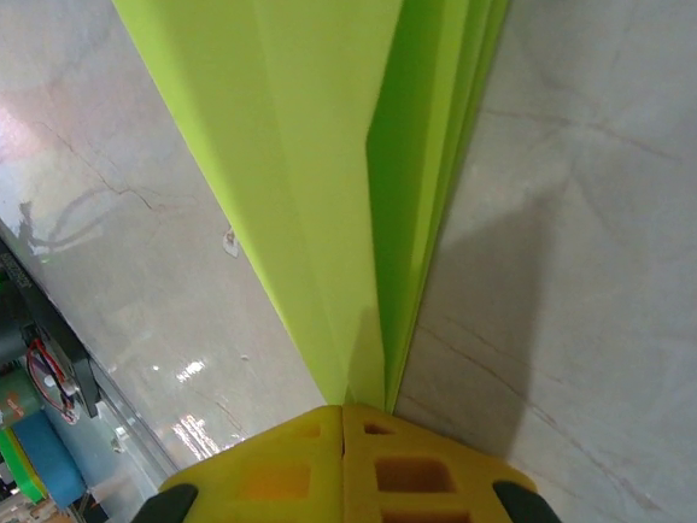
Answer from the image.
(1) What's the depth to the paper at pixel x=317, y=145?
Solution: 0.072 m, roughly.
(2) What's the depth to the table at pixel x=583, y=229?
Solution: 0.049 m, roughly.
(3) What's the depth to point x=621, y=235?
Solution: 0.047 m, roughly.
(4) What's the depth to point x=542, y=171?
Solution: 0.049 m, roughly.
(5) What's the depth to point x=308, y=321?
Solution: 0.090 m, roughly.
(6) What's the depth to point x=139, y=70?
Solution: 0.099 m, roughly.
